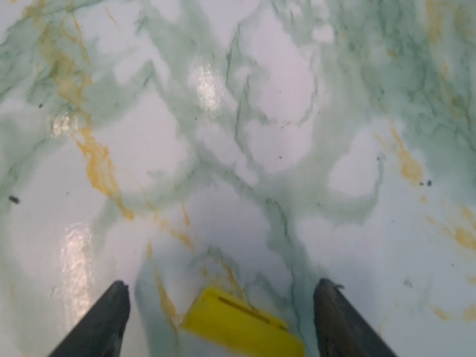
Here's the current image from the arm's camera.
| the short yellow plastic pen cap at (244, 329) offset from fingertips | right 1.0 cm / down 0.9 cm / back 0.5 cm |
